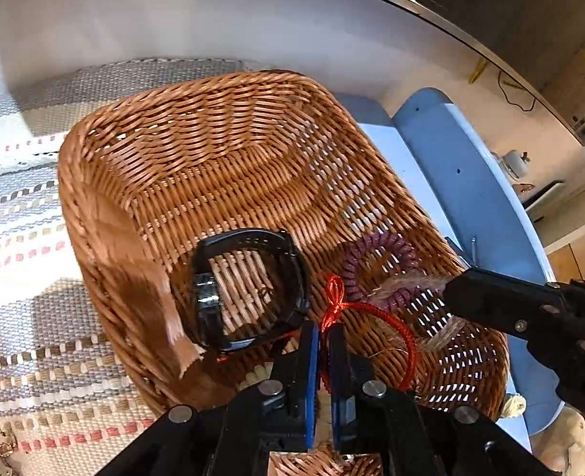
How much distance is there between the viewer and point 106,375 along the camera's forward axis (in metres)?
0.136

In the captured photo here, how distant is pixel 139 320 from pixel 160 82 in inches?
8.21

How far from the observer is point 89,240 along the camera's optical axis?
0.345ft

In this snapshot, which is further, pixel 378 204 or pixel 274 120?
pixel 274 120

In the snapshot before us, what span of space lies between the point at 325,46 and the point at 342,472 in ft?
1.213

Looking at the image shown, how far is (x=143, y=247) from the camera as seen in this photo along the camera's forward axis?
0.161 metres

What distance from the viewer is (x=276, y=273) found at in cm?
17.9

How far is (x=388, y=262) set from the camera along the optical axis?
0.194 metres

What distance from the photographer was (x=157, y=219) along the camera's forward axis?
0.178 metres

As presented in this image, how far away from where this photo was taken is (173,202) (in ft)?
0.615

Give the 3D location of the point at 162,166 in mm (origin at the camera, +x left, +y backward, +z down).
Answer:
(92, -190, -51)

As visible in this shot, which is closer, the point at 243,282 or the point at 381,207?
the point at 243,282

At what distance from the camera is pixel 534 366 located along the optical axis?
211 millimetres

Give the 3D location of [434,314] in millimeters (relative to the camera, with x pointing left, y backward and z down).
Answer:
(-97, -183, 53)

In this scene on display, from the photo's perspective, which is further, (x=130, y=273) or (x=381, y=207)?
(x=381, y=207)

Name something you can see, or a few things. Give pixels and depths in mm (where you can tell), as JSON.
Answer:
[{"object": "wicker basket", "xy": [214, 165], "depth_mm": 210}, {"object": "cord bracelet", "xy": [377, 323]}, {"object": "watch", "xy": [243, 290], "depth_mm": 168}, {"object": "coil bracelet", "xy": [379, 266]}, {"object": "woven mat", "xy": [7, 299]}]

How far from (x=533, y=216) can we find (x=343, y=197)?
2184 millimetres

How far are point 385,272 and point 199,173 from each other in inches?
5.89
